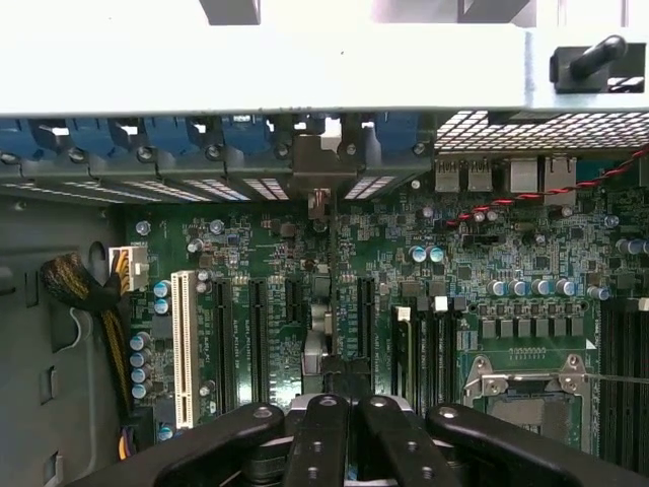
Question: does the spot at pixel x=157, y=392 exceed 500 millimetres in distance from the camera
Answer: no

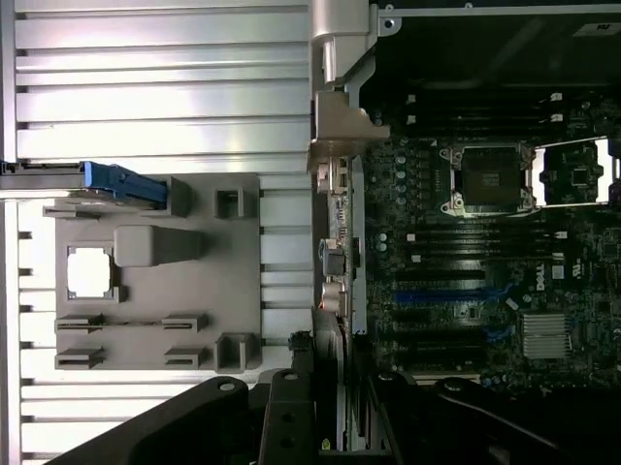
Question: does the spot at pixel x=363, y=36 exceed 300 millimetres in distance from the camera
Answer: no

